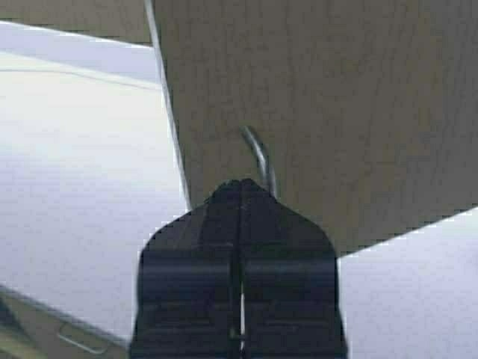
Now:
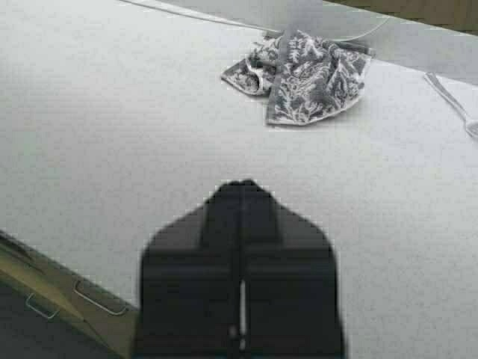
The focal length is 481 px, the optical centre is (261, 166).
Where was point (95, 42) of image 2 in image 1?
[73, 114]
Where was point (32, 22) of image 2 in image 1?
[15, 99]
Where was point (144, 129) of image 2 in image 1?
[121, 185]
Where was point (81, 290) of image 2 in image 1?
[64, 333]
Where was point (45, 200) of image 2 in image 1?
[33, 250]
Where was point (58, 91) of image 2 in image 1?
[41, 157]
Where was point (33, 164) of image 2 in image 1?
[21, 220]
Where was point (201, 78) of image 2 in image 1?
[169, 140]
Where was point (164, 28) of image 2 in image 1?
[135, 100]
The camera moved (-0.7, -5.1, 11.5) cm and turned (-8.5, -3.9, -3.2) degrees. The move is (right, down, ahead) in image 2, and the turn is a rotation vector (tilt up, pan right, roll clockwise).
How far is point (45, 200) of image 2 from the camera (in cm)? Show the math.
Same point in image 1: (33, 250)
Lens distortion: small
Corrected for the turn = (33, 250) rotated by (8.5, 3.9, 3.2) degrees = (72, 165)
Disparity in y = 165 − 200 = -35 px
Pixels from centre = 165 − 166 = -1 px
Depth = (focal length × move down − pixels from centre × move ahead) ÷ disparity = (481 × (-5.1) − (-1) × 11.5) ÷ (-35) = (-2453.1 − (-11.5)) ÷ (-35) = -2441.6 ÷ (-35) = 69.8 cm
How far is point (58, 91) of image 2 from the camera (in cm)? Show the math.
Same point in image 1: (41, 157)
Lens distortion: small
Corrected for the turn = (41, 157) rotated by (8.5, 3.9, 3.2) degrees = (79, 75)
Disparity in x = 79 − 58 = 21 px
Pixels from centre = 79 − 261 = -182 px
Depth = (focal length × move right − pixels from centre × move ahead) ÷ disparity = (481 × (-0.7) − (-182) × 11.5) ÷ 21 = (-336.7 − (-2093)) ÷ 21 = 1756.3 ÷ 21 = 83.6 cm
